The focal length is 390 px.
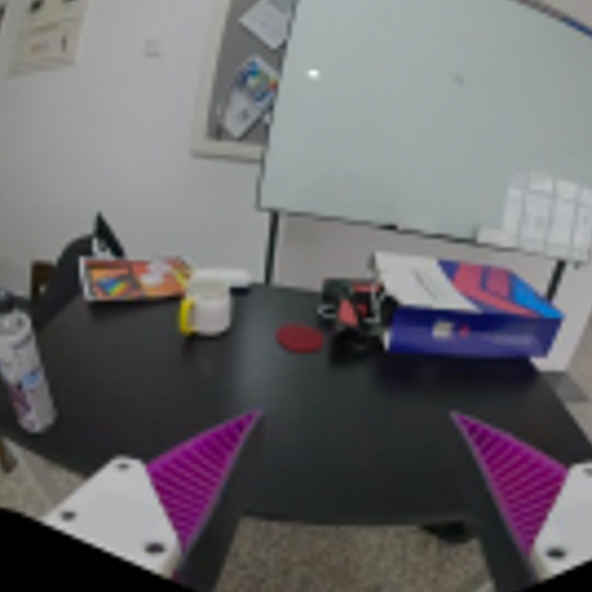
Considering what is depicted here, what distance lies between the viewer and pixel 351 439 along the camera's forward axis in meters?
0.51

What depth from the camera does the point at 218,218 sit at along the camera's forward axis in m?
1.62

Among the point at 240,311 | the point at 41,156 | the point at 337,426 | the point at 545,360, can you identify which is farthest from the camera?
the point at 545,360

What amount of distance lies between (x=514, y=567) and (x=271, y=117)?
115.4cm

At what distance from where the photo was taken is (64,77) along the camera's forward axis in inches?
53.34

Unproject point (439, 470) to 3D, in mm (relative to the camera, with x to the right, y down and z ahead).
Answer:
(185, 242, 462)

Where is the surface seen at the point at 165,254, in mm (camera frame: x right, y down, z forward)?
(-606, -184, 1707)

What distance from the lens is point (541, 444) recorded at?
500mm

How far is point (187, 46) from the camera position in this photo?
1309mm

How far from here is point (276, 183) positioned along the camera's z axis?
1.11 metres

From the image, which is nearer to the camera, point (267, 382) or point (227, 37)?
point (267, 382)

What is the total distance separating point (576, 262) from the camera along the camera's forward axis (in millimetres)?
1151

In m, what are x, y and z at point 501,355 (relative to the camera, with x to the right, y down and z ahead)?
(0.437, 0.135, 0.744)

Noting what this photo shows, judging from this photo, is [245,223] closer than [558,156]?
No

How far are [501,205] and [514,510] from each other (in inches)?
48.38

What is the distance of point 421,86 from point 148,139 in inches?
44.76

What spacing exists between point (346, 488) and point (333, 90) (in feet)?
3.35

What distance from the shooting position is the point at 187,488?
10.4 cm

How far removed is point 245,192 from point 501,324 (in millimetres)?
1172

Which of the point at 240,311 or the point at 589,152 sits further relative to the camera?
the point at 589,152

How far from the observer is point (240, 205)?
159.3cm

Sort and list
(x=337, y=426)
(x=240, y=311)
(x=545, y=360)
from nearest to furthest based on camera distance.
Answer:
1. (x=337, y=426)
2. (x=240, y=311)
3. (x=545, y=360)

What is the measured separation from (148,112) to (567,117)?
1.65 meters
